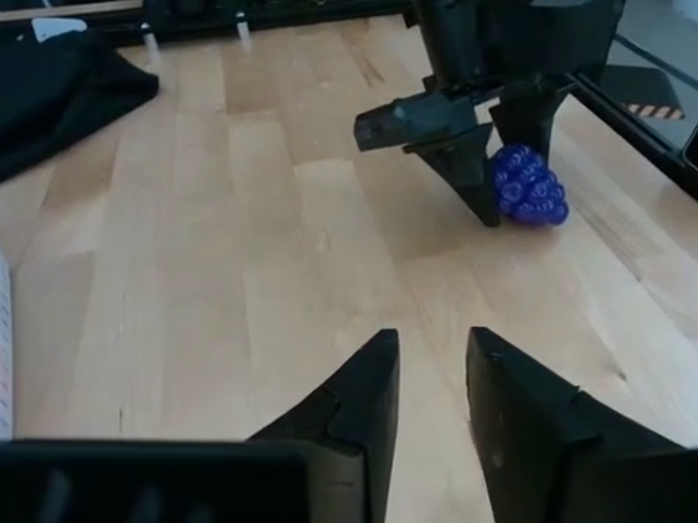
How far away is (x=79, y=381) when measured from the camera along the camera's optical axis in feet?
0.86

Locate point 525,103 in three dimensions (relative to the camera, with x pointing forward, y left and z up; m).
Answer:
(0.313, -0.120, 0.107)

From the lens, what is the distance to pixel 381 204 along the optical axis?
35.0 centimetres

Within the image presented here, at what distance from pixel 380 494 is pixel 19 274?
0.34 metres

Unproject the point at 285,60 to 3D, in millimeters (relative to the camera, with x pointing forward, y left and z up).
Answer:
(539, 70, 224)

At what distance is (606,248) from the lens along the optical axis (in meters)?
0.30

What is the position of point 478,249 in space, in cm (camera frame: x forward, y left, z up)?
(31.0, -8.7, 0.8)

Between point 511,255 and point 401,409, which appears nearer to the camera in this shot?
point 401,409

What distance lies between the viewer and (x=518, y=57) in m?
0.26

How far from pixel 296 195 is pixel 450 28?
16.0 centimetres

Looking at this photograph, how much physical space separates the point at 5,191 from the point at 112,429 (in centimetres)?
25.6

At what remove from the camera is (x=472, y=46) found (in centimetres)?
27.5

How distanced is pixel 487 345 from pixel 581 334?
7.70 inches

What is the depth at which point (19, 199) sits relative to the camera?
1.257 ft

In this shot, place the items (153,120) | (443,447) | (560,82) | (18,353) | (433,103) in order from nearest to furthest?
(443,447) < (433,103) < (18,353) < (560,82) < (153,120)

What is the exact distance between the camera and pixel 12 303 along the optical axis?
0.31m

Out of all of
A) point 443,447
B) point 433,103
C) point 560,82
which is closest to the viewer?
point 443,447

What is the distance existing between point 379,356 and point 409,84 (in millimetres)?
448

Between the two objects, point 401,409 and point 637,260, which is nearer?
point 401,409

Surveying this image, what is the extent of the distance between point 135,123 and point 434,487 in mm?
412

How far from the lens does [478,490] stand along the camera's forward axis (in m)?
0.20

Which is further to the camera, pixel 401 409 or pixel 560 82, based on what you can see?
pixel 560 82

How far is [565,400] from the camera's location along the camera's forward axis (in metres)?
0.07
